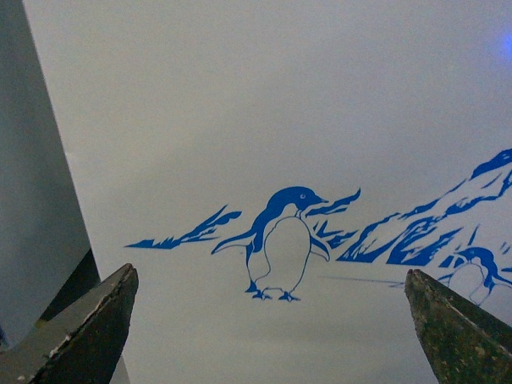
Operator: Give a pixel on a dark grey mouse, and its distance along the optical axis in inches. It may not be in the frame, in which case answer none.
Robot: none
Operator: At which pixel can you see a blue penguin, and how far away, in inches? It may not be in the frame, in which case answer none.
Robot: (282, 245), 10 inches
